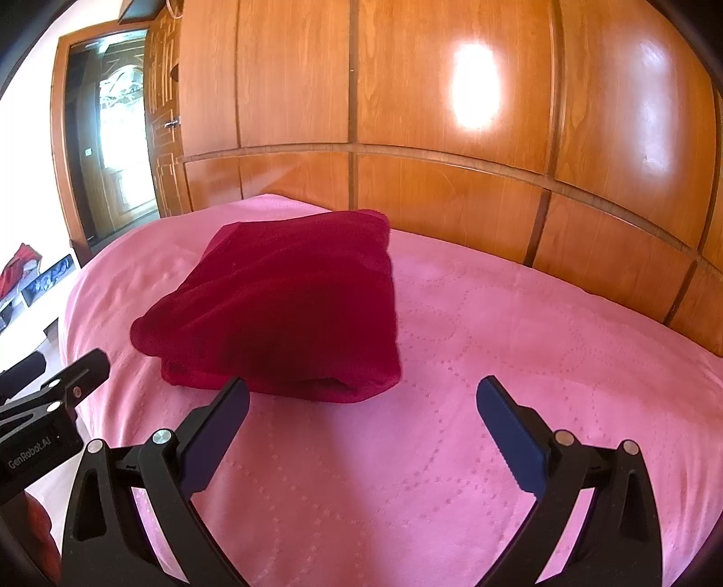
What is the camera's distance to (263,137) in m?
0.612

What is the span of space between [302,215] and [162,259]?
0.310 meters

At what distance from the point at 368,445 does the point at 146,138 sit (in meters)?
2.710

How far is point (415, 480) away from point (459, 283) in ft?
0.864

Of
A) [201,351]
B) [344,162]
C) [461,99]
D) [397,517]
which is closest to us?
[397,517]

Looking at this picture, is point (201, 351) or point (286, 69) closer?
point (201, 351)

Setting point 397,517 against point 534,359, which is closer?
point 397,517

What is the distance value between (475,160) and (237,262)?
42.1 cm

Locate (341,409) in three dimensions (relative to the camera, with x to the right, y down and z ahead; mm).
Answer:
(-15, 83, 205)

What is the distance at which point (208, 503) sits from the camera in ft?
0.439

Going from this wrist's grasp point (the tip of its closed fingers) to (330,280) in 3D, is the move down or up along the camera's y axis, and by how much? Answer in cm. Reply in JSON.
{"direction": "up", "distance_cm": 5.3}

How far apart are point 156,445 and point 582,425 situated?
28.9cm

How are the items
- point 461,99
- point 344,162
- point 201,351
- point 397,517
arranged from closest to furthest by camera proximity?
point 397,517 < point 201,351 < point 461,99 < point 344,162

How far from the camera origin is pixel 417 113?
417 millimetres

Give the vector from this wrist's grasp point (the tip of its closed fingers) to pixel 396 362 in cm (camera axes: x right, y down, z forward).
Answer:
(2.3, 0.5, 6.0)

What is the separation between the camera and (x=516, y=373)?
0.228m

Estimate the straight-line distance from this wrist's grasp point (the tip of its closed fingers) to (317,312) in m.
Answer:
0.074

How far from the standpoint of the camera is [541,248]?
426 mm

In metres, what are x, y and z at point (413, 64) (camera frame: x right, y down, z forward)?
(0.093, -0.426, 0.359)

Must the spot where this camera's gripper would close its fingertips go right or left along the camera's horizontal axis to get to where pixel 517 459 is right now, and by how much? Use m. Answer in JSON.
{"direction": "right", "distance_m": 0.049}

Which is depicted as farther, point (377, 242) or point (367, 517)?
point (377, 242)

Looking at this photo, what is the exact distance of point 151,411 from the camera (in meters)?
0.181

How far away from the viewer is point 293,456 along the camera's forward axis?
17.2cm

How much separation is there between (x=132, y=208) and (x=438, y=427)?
3803mm

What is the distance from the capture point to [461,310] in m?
0.306

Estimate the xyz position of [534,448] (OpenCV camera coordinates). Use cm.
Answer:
(5.1, 4.3, 6.2)

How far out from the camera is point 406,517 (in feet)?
0.445
